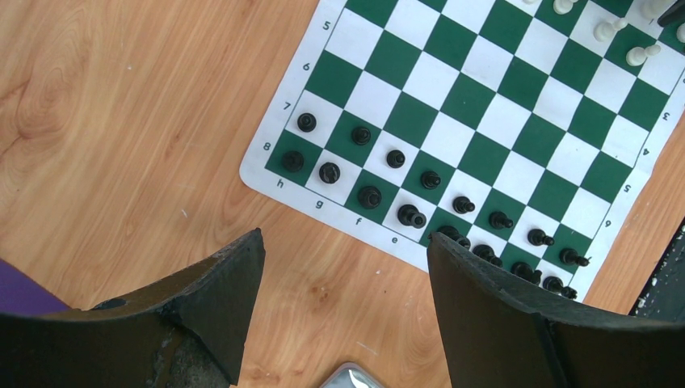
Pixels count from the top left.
How much does the wrist need to advance for the fingertips to be even with the small white pawn at [638, 54]? A rough figure will do.
Answer:
Approx. 0.21 metres.
If you want to line up with the board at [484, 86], is it a left or a right move?
Answer:
Right.
How far do the fingertips need to slide left or right to match up with the small white pawn at [638, 54]? A rough figure will do.
Answer:
Right: 0.26 metres.
Is the board beyond where the jaws end up after a 0.08 metres advance along their pointing direction? Return a boolean.
Answer:
True
